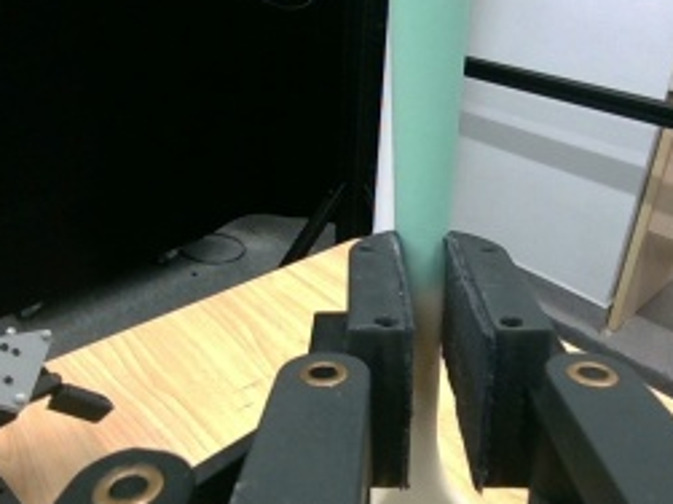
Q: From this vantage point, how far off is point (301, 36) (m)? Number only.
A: 1.71
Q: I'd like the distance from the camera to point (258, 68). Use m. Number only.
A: 1.66
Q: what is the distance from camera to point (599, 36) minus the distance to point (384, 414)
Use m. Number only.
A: 1.28
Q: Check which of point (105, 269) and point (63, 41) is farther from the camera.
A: point (105, 269)
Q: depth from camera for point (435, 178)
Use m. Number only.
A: 0.09
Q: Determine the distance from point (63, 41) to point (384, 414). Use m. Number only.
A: 1.41
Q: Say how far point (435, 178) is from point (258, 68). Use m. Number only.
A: 1.67
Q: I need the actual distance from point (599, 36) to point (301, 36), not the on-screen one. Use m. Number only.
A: 0.82
